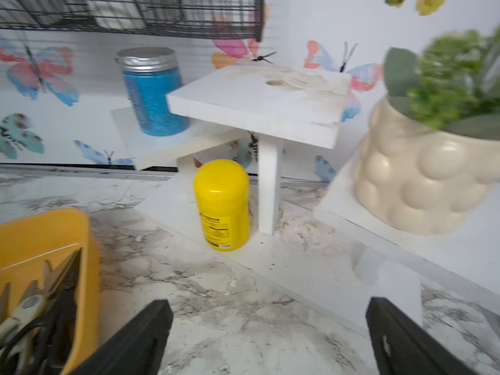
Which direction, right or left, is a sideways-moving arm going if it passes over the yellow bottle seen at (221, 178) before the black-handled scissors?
Left

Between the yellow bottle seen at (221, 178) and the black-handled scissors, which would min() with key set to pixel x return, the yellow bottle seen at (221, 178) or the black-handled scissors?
The black-handled scissors

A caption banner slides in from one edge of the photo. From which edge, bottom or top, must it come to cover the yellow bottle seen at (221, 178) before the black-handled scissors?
Top

